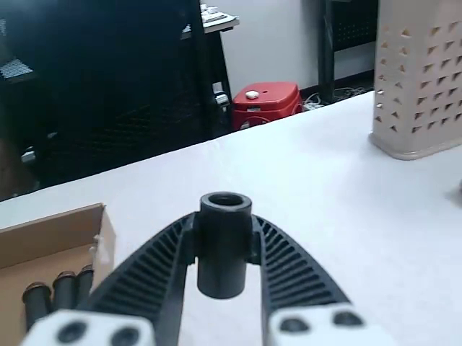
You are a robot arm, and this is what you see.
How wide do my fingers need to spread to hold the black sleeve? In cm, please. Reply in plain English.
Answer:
The true width of the black sleeve is 2.1 centimeters.
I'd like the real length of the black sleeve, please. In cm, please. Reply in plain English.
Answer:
The physical length of the black sleeve comes to roughly 4.2 centimeters.
